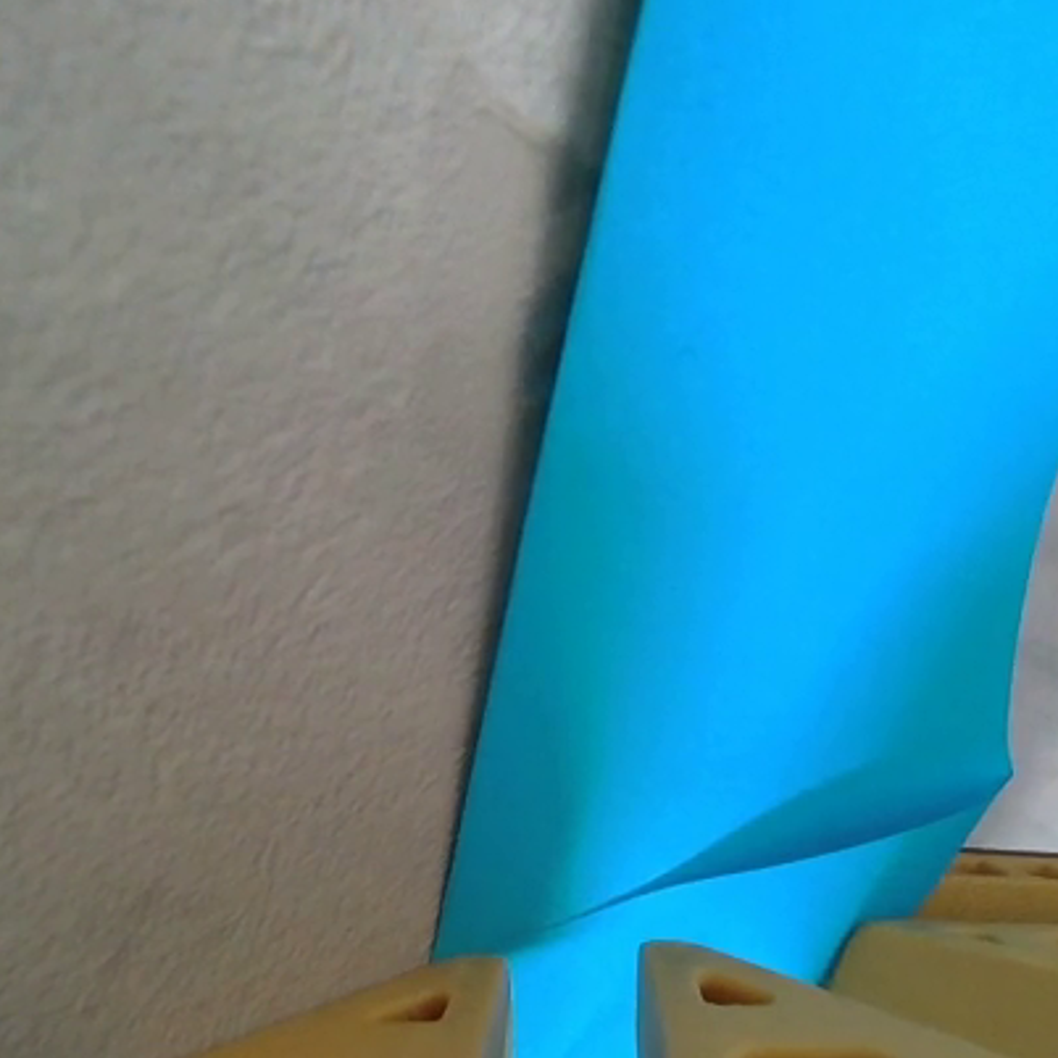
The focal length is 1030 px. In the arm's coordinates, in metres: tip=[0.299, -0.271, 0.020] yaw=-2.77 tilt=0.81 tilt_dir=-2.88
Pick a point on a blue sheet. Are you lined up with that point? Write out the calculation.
Blue sheet: at (885, 211)
Where the gripper would land if lowered vertically: (537, 968)
Offset right in the picture: about 0.038 m
Offset up in the picture: about 0.062 m
Picture right, in the arm's axes = (cos(yaw), sin(yaw)) = (cos(-2.77), sin(-2.77)) = (-0.932, -0.363)
Picture up, in the arm's axes = (-sin(yaw), cos(yaw)) = (0.363, -0.932)
Move = offset right * picture right + offset up * picture up = 0.038 * (-0.932, -0.363) + 0.062 * (0.363, -0.932) = (-0.013, -0.072) m
Goal = tip + move = (0.299, -0.271) + (-0.013, -0.072) = (0.286, -0.343) m
Length of the move = sqrt((-0.013)^2 + (-0.072)^2) = 0.073 m
Lined up (within 0.02 m)? 0.073 >= 0.02, so no
